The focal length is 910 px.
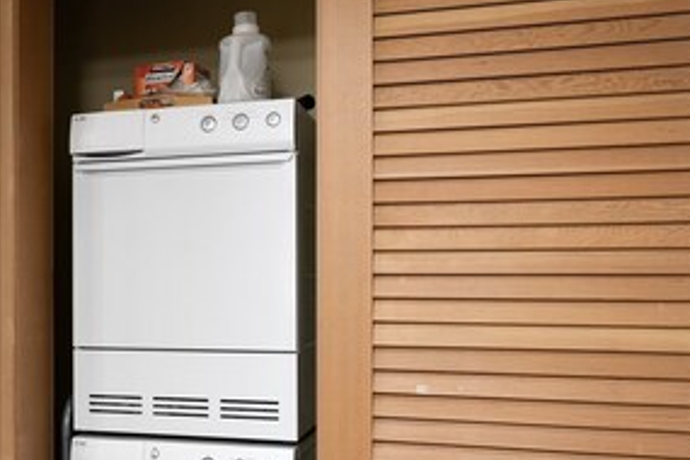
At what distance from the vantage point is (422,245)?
1925mm

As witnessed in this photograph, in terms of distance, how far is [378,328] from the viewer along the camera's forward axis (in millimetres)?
1931

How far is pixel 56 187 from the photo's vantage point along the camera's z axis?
98.7 inches

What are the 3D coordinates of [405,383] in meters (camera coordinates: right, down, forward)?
(0.12, 0.32, 1.91)

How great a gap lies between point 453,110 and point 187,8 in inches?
45.8

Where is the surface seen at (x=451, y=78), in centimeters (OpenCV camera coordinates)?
(20, -30, 194)

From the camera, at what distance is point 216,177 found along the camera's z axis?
2096 millimetres

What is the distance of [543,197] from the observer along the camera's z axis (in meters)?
1.89

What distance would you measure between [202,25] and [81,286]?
3.23 ft

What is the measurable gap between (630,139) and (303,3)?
3.80 feet

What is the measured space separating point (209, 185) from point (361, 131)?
38cm

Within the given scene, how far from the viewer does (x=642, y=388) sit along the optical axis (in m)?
1.83

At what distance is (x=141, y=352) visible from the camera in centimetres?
210

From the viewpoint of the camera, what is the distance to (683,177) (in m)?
1.85

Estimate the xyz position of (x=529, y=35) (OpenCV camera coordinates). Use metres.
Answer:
(0.34, -0.37, 1.93)

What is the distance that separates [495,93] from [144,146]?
78cm

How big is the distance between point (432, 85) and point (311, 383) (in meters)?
0.76

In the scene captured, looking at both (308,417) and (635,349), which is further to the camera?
(308,417)

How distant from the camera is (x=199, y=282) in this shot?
2.08 metres
